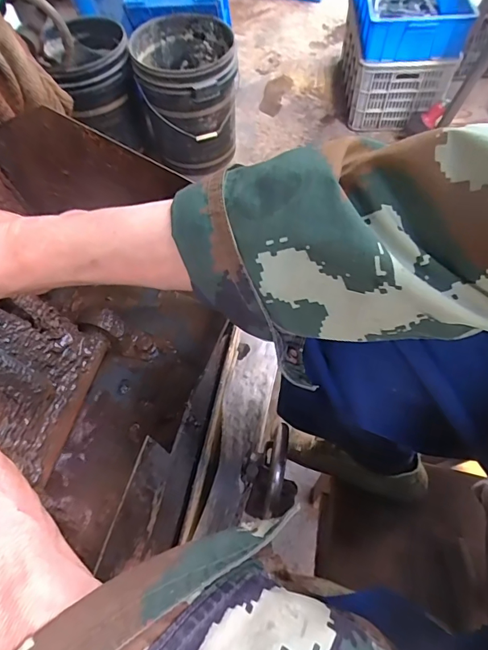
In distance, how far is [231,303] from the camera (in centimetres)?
23.3

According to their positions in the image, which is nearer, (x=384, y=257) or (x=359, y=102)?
(x=384, y=257)

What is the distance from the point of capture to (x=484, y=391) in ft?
0.92

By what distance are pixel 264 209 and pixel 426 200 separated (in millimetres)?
77

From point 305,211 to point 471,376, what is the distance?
0.17 metres

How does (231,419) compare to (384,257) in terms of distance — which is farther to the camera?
(231,419)

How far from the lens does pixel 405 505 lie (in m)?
0.64

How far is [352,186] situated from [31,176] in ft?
1.29

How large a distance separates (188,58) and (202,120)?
369mm

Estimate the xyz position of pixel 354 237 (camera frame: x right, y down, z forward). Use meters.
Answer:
(0.050, -0.040, 0.192)

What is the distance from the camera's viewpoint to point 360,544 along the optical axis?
0.64 metres

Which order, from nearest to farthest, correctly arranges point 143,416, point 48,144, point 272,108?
point 48,144
point 143,416
point 272,108

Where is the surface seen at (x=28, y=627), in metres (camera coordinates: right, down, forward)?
(-0.075, 0.106, 0.147)

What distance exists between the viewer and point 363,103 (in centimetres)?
177.2

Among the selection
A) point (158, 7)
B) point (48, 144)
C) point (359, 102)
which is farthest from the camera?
point (359, 102)

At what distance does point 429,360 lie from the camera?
28.1 centimetres

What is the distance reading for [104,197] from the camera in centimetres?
45.7

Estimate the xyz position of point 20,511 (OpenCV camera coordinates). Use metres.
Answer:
(-0.089, 0.074, 0.168)

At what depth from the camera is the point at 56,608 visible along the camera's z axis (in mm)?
154

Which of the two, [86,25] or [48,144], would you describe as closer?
[48,144]

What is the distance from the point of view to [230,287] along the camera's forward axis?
0.22 m

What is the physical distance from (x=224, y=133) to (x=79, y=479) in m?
1.50

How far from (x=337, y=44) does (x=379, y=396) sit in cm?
265.3
